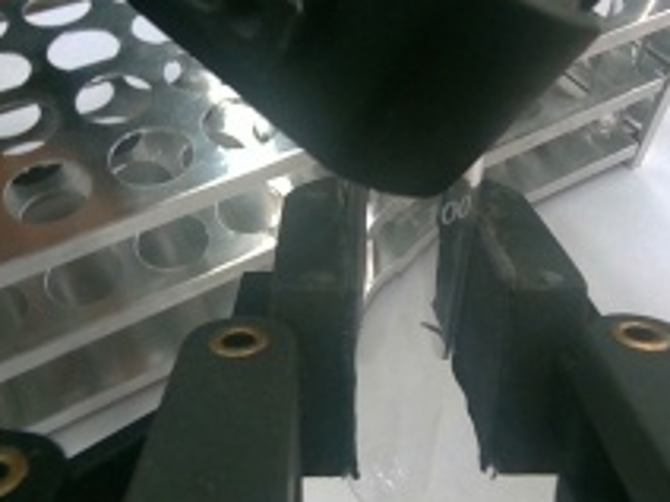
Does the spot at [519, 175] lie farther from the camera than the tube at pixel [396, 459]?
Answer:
Yes.
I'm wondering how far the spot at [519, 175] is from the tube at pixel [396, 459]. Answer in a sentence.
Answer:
The straight-line distance between the tube at pixel [396, 459] and the spot at [519, 175] is 0.153 m.
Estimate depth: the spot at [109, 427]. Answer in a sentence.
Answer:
The picture puts the spot at [109, 427] at a depth of 0.192 m.
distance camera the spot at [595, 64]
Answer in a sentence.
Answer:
The spot at [595, 64] appears at a camera distance of 0.226 m.
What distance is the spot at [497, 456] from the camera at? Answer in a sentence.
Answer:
The depth of the spot at [497, 456] is 0.085 m.
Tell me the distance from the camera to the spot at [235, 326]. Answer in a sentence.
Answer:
The distance from the camera to the spot at [235, 326] is 0.075 m.
